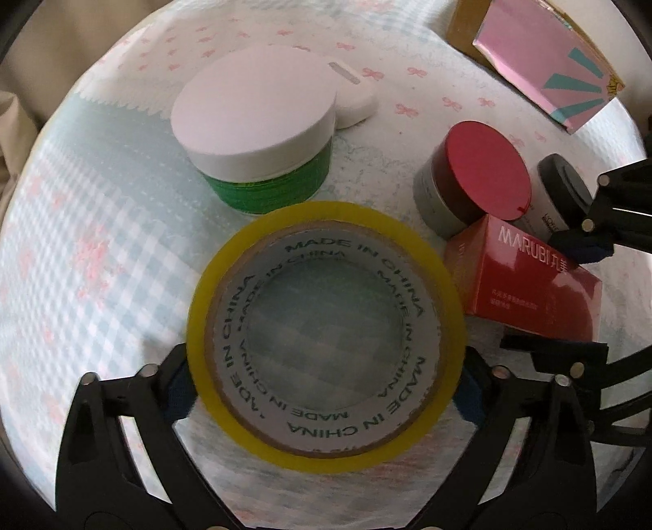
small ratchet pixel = Not in frame.
camera-to-spot at (294, 135) distance (cm) = 7
